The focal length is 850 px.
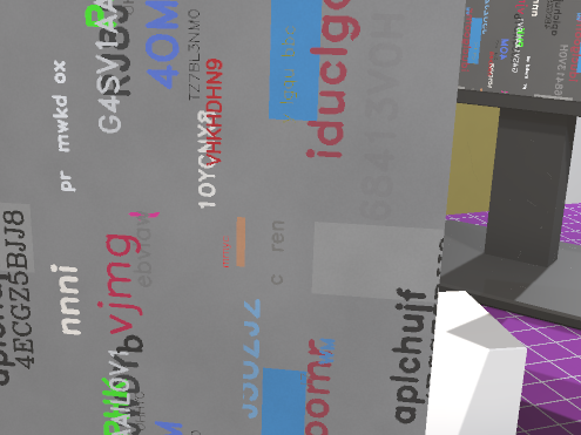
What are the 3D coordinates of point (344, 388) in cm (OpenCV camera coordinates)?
(1.9, 6.2, 30.5)

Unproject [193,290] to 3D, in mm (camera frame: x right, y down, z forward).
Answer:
(-35, 26, 301)

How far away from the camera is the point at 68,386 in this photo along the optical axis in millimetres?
318

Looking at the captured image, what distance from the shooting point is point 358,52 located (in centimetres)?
27.1

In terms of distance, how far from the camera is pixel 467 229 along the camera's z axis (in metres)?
0.811

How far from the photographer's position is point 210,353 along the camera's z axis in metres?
0.307

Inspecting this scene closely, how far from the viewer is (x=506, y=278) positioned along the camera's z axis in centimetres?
68.7

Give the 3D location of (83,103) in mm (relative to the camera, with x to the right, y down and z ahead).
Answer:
(-70, -39, 286)

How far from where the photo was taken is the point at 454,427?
17.18 inches

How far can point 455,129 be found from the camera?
1.086 metres

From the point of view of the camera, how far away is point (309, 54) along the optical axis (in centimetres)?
27.3

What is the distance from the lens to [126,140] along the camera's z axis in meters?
0.288
